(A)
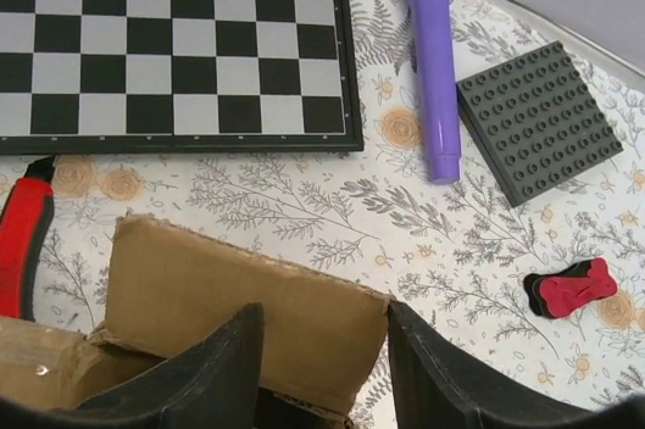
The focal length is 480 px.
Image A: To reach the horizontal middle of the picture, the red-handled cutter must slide right.
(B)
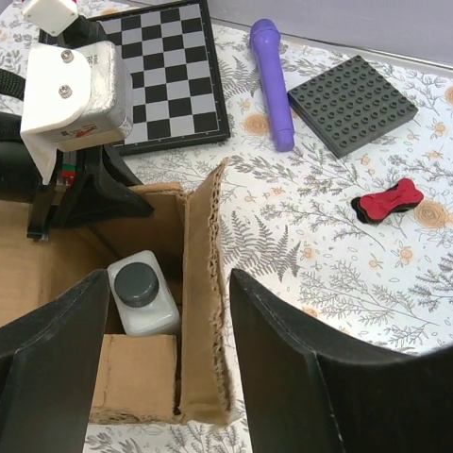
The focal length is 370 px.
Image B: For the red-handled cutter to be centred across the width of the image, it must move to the left.
